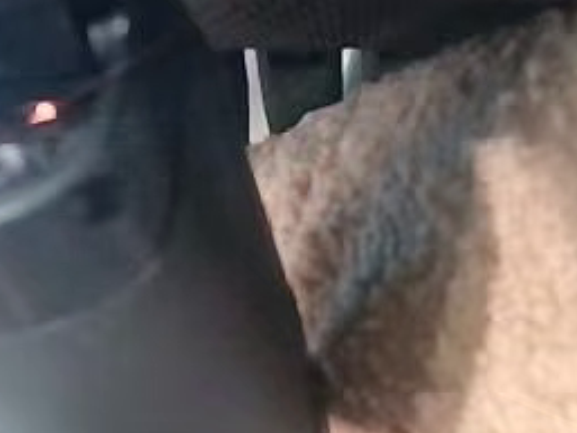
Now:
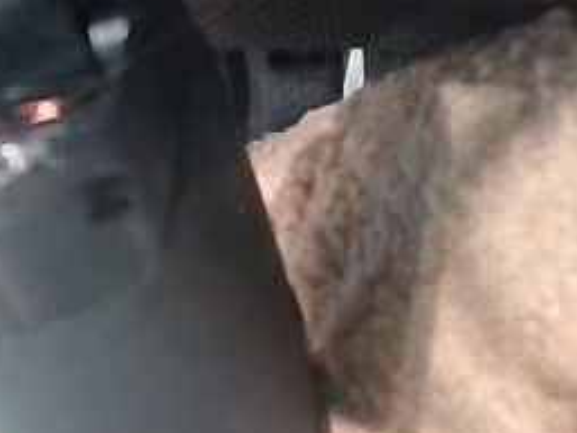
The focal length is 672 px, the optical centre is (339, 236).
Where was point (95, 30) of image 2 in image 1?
moved
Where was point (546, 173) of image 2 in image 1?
moved
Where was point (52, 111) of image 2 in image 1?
moved
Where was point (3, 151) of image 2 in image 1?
moved
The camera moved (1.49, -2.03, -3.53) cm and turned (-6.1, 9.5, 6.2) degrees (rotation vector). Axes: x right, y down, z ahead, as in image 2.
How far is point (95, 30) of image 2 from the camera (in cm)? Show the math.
In image 1: it moved, so can't triangulate
Depth by eye ~ 5.2 cm
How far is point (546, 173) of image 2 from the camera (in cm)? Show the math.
In image 1: it moved, so can't triangulate
Depth by eye ~ 6.8 cm
